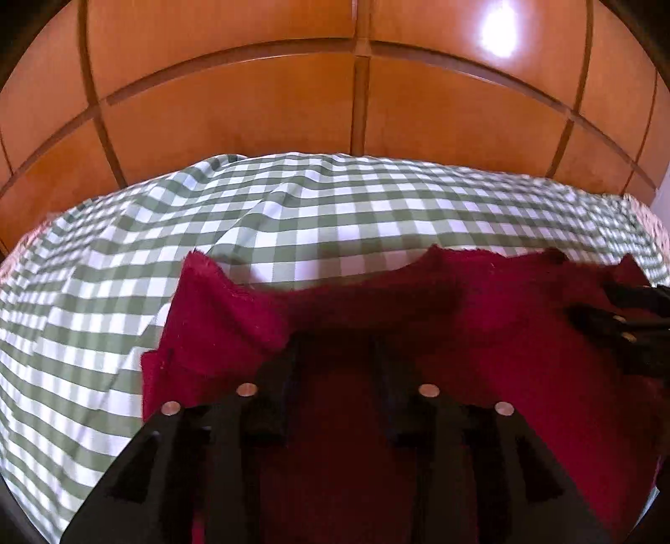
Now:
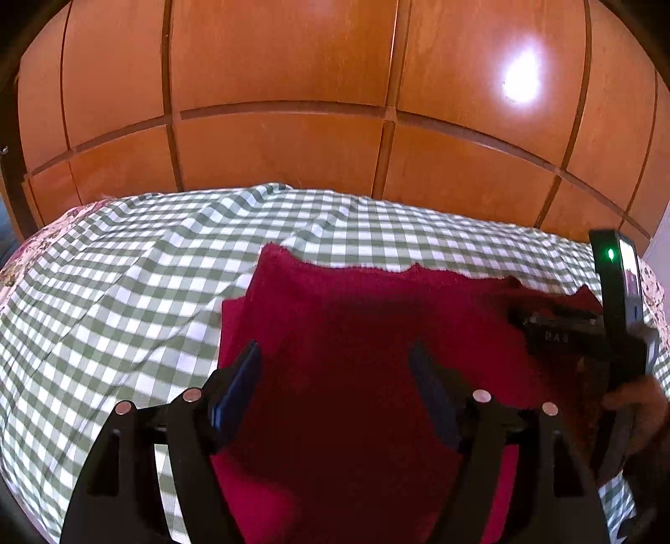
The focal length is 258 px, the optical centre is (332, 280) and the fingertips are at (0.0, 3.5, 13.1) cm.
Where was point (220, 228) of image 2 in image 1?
[146, 231]
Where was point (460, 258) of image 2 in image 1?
[487, 226]
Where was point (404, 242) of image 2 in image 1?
[406, 210]
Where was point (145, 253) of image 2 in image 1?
[65, 287]
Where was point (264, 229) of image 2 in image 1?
[201, 221]
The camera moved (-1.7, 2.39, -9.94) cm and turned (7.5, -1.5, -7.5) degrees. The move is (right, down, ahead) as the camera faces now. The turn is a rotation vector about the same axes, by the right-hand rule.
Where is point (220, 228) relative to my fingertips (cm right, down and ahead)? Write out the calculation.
Match in image 1: (146, 231)
Lens distortion: too large to triangulate
Depth ~ 29.4 cm
Right of the camera ~ -14.0 cm
Down from the camera ~ -6.4 cm
From the fingertips = (right, down, depth) - fingertips = (-14.0, -6.4, 29.4) - (0.0, 3.5, 13.1) = (-14.0, -9.9, 16.3) cm
Is that point where the fingertips would close? no
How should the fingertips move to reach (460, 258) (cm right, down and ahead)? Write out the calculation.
Match in image 1: (487, 226)
Lens distortion: too large to triangulate
Depth ~ 28.4 cm
Right of the camera ~ 15.5 cm
Down from the camera ~ -2.7 cm
From the fingertips = (right, down, depth) - fingertips = (15.5, -2.7, 28.4) - (0.0, 3.5, 13.1) = (15.5, -6.2, 15.3) cm
Is that point where the fingertips would close? no
